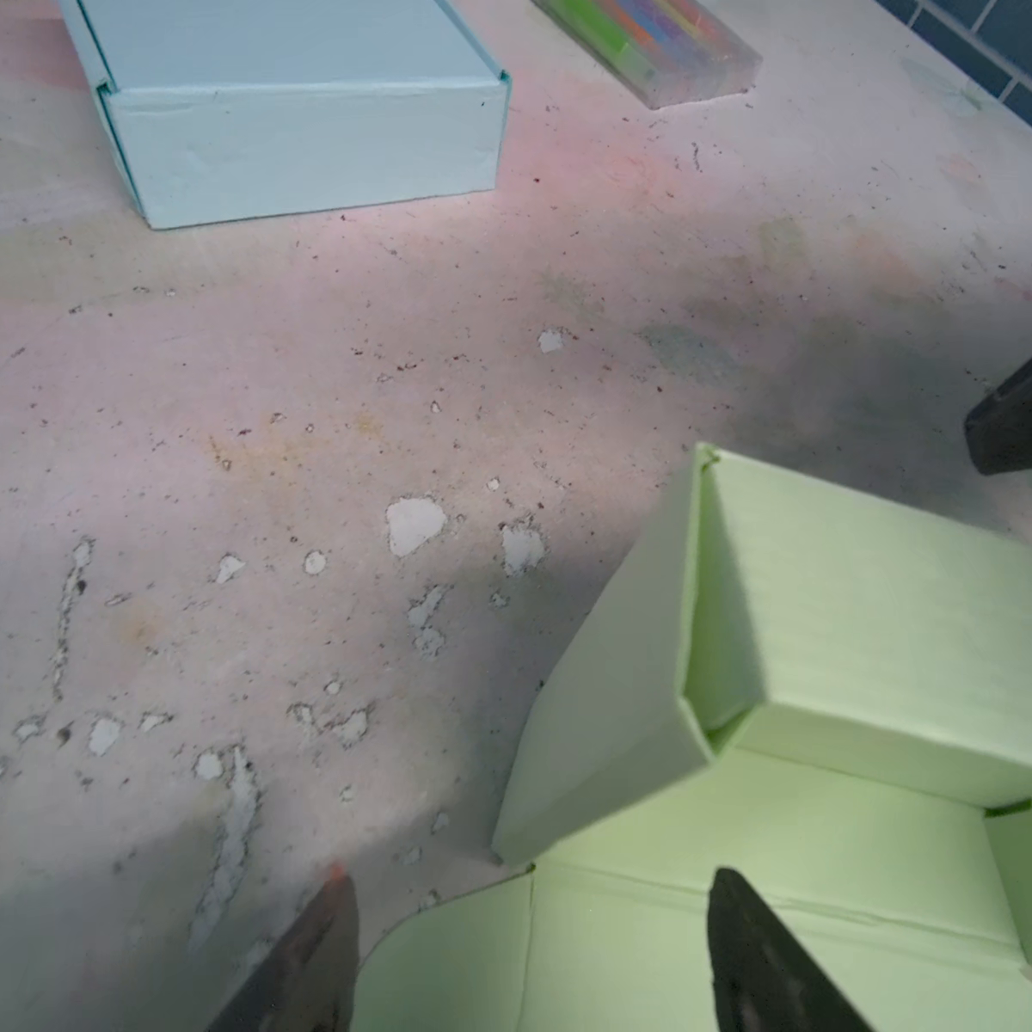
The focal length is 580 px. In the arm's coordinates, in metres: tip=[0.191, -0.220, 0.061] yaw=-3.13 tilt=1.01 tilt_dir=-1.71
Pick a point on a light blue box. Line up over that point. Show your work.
Light blue box: pixel (267, 105)
Spot straight below the gripper: (468, 909)
Offset right in the image ≈ -0.090 m
Offset up in the image ≈ 0.235 m
Image right, in the arm's axes = (cos(yaw), sin(yaw)) = (cos(-3.13), sin(-3.13)) = (-1.000, -0.012)
Image up, in the arm's axes = (-sin(yaw), cos(yaw)) = (0.012, -1.000)
Move = offset right * image right + offset up * image up = -0.090 * (-1.000, -0.012) + 0.235 * (0.012, -1.000) = (0.093, -0.234) m
Goal = tip + move = (0.191, -0.220) + (0.093, -0.234) = (0.284, -0.454) m
Distance to move = sqrt(0.093^2 + (-0.234)^2) = 0.252 m
Lined up before moving (within 0.02 m)? 0.252 >= 0.02, so no
